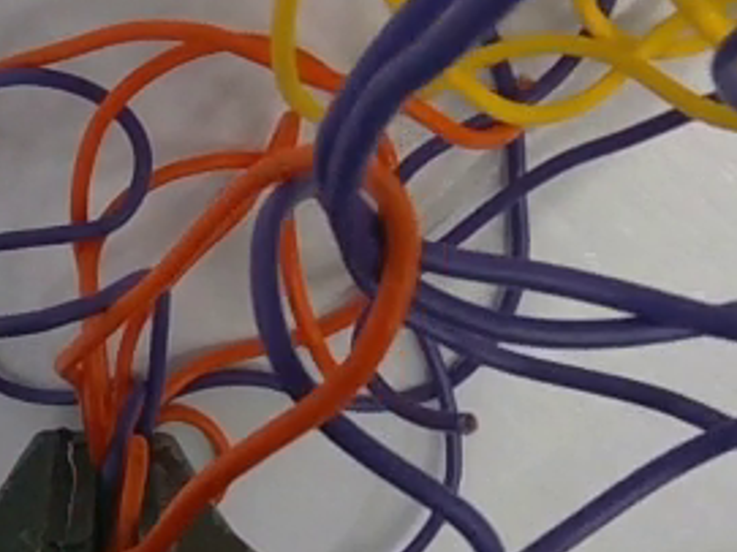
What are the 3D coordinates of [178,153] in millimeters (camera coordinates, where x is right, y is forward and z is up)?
(-22, 129, 14)

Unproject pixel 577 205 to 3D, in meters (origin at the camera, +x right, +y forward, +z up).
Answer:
(0.022, 0.134, 0.008)

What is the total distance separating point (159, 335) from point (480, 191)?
0.041m

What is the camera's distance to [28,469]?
121 mm

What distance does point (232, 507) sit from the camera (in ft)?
0.494

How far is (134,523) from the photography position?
105mm

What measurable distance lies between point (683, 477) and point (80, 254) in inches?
3.14

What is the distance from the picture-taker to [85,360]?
136 millimetres

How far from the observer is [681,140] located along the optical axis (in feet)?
0.431

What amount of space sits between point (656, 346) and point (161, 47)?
0.217 ft

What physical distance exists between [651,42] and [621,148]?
13mm

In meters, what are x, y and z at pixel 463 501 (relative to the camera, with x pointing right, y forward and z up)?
(0.011, 0.150, -0.028)

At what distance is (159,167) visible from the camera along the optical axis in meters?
0.130

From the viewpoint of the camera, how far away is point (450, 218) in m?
0.132

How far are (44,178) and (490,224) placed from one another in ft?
0.167

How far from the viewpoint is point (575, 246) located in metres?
0.136

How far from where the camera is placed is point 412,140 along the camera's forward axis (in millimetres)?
129
